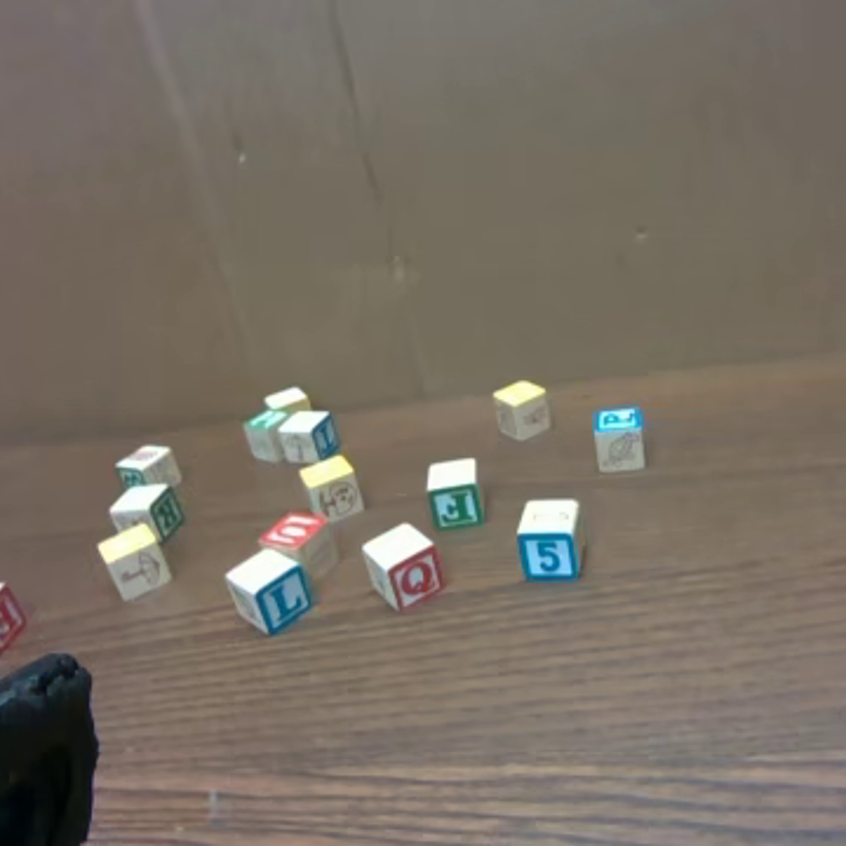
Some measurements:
Still short of the blue-marked cube located at (553, 541) after the jaws advance 0.12 m straight ahead?
=> yes
In gripper-forward terms, how far away is the yellow-faced cube located at (327, 478) from the tips?
=> about 0.356 m
If you want to line up with the blue-marked cube located at (553, 541), is it a left or a right move?
=> right
How far to the side of the end effector does the yellow-faced cube located at (327, 478) lie?
=> left: 0.107 m
